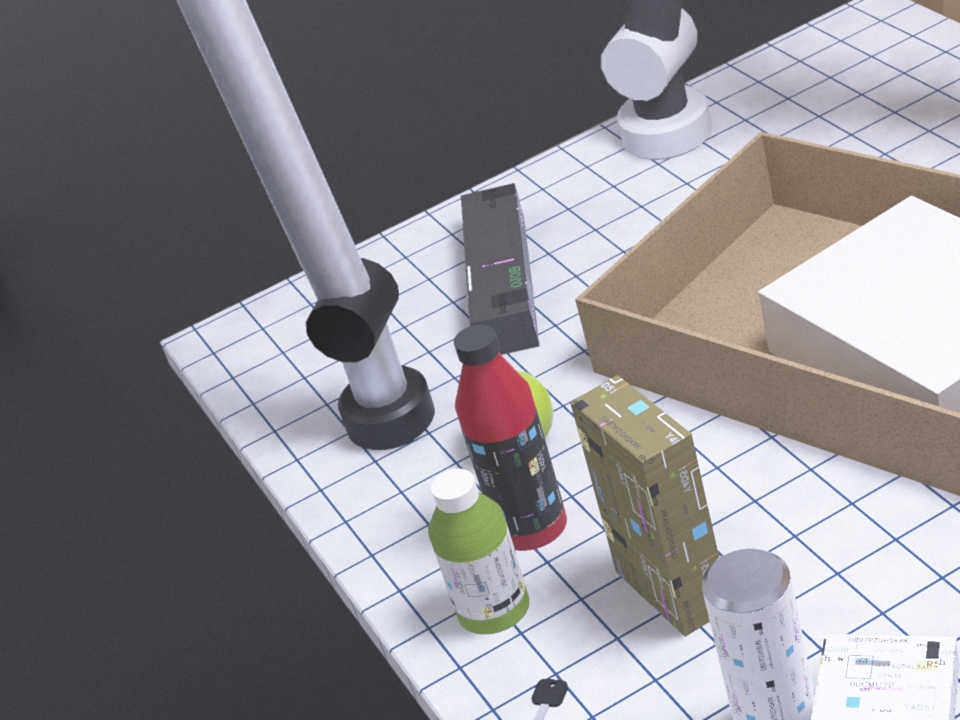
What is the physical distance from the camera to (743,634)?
110.2 cm

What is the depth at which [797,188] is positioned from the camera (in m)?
1.614

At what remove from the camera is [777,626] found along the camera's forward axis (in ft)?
3.612

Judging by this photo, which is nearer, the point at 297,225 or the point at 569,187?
the point at 297,225

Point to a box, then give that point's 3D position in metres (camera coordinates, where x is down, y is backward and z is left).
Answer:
(878,306), at (-0.040, -1.395, -0.299)

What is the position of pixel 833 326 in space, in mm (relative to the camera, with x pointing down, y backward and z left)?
(-25, -1389, -264)

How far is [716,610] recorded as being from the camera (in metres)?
1.101

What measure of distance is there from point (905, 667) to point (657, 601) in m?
0.187

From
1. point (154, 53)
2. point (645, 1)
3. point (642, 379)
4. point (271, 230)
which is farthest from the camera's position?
point (154, 53)

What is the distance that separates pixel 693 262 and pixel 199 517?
1635 millimetres

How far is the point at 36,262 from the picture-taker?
384.0 cm

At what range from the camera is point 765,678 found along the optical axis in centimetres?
112.2

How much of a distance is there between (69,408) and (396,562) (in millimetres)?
2106

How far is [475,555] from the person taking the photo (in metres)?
1.267

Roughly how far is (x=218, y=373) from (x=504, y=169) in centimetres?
209.2

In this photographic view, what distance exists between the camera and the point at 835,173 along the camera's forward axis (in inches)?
61.92

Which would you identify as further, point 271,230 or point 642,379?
point 271,230

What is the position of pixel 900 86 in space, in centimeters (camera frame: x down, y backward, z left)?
(-25.8, -175.7, -39.7)
